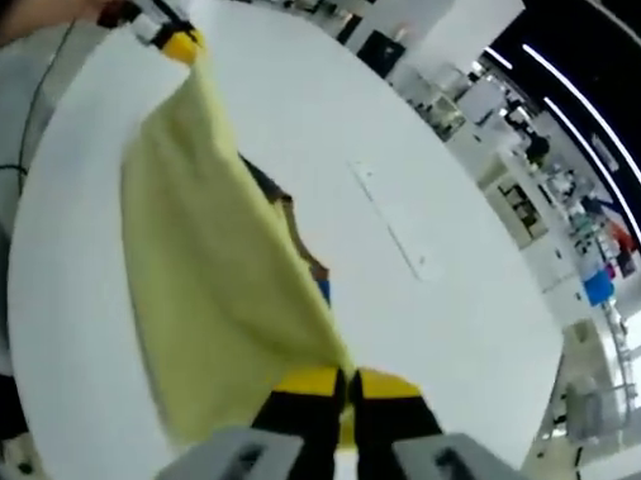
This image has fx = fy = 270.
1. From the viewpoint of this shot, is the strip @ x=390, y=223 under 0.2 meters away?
No.
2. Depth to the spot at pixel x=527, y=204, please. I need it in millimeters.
3512 millimeters.
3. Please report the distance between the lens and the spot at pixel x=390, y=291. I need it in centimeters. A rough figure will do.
36 centimeters.
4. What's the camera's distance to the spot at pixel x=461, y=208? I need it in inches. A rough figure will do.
25 inches.
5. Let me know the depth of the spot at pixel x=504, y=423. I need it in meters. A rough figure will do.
0.30 meters.
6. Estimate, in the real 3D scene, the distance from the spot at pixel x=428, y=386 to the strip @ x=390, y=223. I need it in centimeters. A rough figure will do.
28 centimeters.
